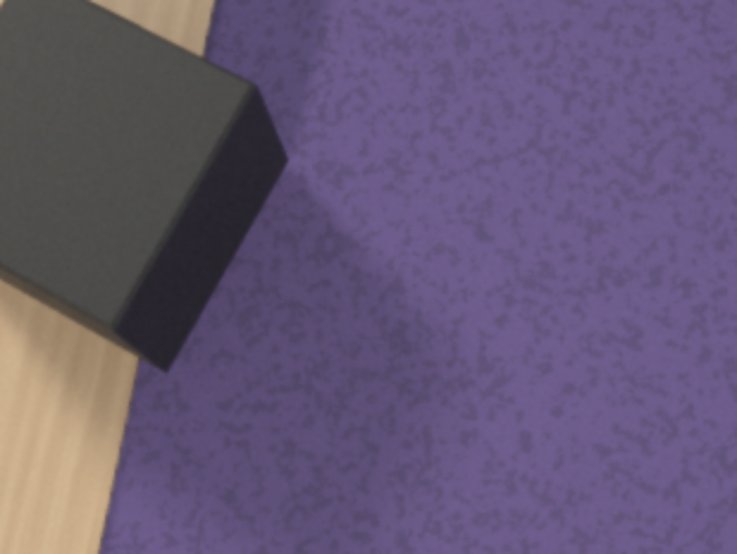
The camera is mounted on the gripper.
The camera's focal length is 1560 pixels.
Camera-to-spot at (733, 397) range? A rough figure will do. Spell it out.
seventeen centimetres
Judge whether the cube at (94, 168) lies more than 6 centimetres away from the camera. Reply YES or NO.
YES
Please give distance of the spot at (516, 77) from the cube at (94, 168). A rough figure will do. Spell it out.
six centimetres
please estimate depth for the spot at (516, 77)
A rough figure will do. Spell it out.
eighteen centimetres
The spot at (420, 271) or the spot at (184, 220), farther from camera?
the spot at (420, 271)
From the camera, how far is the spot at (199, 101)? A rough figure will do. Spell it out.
fifteen centimetres
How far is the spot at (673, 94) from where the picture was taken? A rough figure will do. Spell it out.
eighteen centimetres
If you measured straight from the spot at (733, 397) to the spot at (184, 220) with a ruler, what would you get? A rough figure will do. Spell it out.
six centimetres
